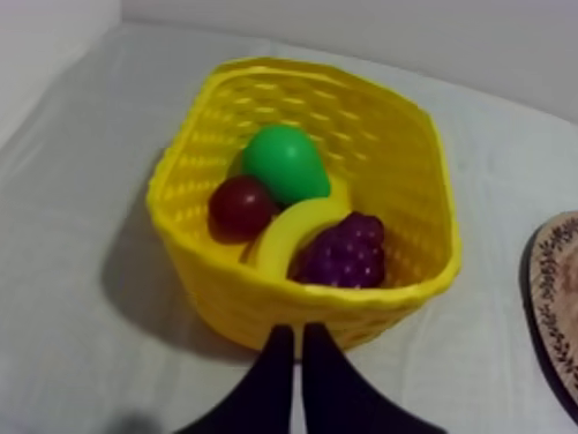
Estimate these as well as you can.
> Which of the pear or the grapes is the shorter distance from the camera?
grapes
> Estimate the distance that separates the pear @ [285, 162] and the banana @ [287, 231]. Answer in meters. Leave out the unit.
0.059
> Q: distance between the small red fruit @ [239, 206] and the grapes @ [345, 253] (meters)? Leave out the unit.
0.094
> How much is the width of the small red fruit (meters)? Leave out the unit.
0.054
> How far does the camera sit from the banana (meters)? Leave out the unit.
0.335
